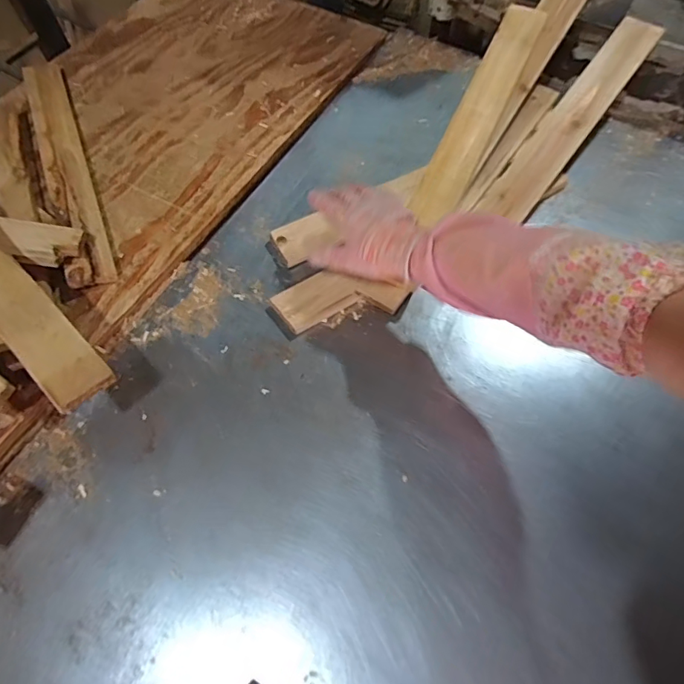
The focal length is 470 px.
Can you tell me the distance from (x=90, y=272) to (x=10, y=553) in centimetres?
33.0

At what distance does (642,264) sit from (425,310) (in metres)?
0.308

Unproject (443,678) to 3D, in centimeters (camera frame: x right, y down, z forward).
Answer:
(9.7, 32.0, 44.7)

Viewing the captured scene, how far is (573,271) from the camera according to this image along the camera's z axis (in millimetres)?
357

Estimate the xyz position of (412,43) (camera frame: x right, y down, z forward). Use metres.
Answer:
(0.126, -0.532, 0.838)

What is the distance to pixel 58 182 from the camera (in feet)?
2.212

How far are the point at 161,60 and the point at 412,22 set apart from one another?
642mm

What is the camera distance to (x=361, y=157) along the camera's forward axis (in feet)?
2.425

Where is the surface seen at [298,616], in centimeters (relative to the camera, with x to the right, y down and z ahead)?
(-4.3, 27.4, 47.0)

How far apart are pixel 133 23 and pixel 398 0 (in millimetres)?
623

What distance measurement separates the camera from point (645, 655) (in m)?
0.453

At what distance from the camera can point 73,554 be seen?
48.2 centimetres

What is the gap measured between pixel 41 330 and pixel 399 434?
402 millimetres

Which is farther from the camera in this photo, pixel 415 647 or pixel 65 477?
pixel 65 477

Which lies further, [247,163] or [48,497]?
[247,163]

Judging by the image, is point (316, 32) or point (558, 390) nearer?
point (558, 390)

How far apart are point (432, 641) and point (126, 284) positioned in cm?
54.8

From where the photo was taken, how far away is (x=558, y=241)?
0.382 m

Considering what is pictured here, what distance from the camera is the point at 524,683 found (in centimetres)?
44.9

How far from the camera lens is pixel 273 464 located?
529 millimetres

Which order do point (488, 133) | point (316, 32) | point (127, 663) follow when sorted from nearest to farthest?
point (127, 663), point (488, 133), point (316, 32)

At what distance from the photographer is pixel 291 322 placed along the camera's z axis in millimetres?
598

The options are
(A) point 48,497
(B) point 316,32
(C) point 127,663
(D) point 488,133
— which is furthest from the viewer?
(B) point 316,32
